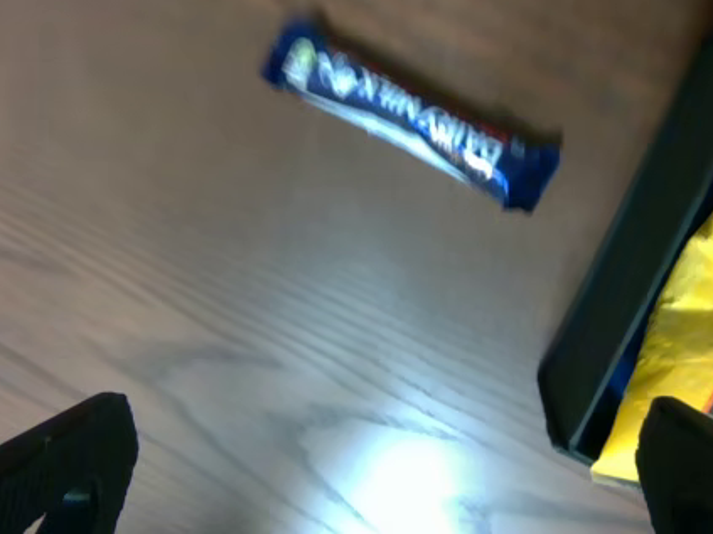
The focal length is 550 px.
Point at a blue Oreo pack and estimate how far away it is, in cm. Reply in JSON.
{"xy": [487, 157], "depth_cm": 24.6}
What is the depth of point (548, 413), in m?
0.230
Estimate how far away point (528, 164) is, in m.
0.248
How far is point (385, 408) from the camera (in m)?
0.292
